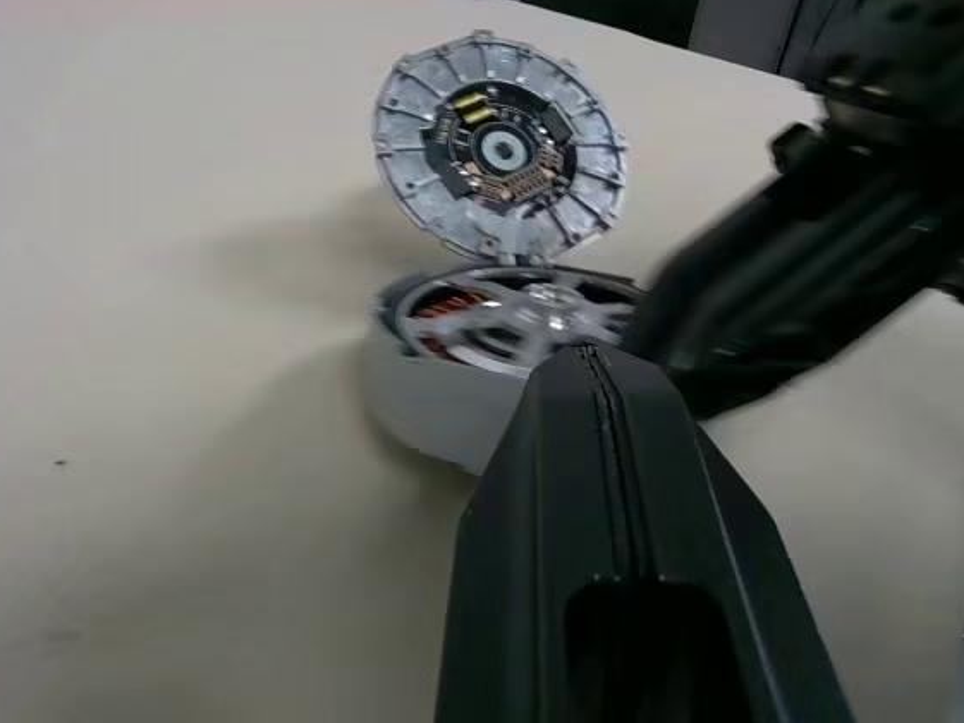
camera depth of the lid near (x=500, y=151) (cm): 24
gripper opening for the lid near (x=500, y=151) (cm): 8
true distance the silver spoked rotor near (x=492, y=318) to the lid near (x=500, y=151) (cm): 9
